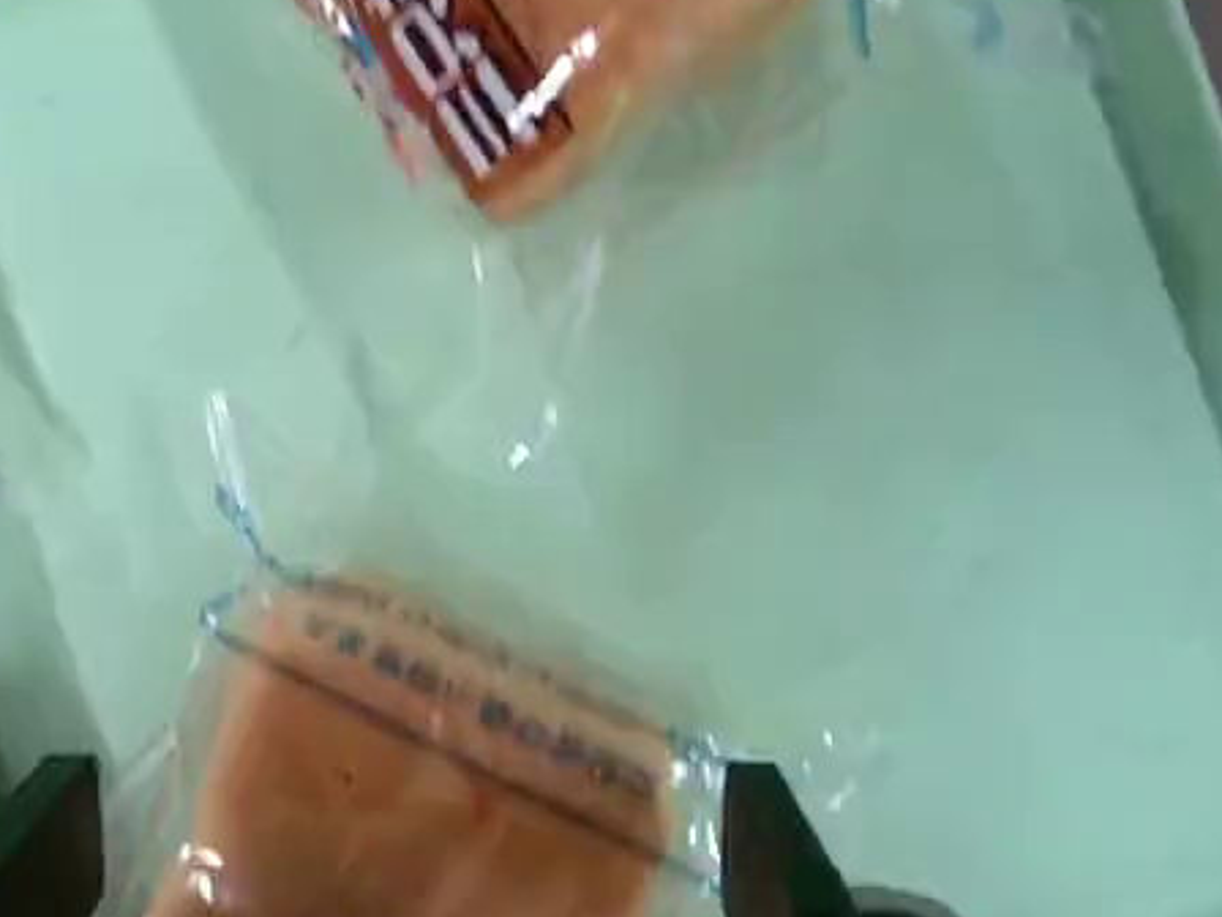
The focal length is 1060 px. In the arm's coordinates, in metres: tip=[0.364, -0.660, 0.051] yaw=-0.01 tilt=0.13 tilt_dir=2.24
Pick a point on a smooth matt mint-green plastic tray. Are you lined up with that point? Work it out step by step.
Smooth matt mint-green plastic tray: pixel (994, 429)
Going straight down, the gripper lands at: (418, 773)
Error right in the image ≈ 0.101 m
Error up in the image ≈ 0.050 m
Image right, in the arm's axes = (cos(yaw), sin(yaw)) = (cos(-0.01), sin(-0.01)) = (1.000, -0.010)
Image up, in the arm's axes = (-sin(yaw), cos(yaw)) = (0.010, 1.000)
Move = error right × image right + error up × image up = 0.101 × (1.000, -0.010) + 0.050 × (0.010, 1.000) = (0.102, 0.049) m
Goal = tip + move = (0.364, -0.660) + (0.102, 0.049) = (0.466, -0.611) m
Length of the move = √(0.102² + 0.049²) = 0.113 m
Lined up (within 0.02 m)? 0.113 ≥ 0.02, so no
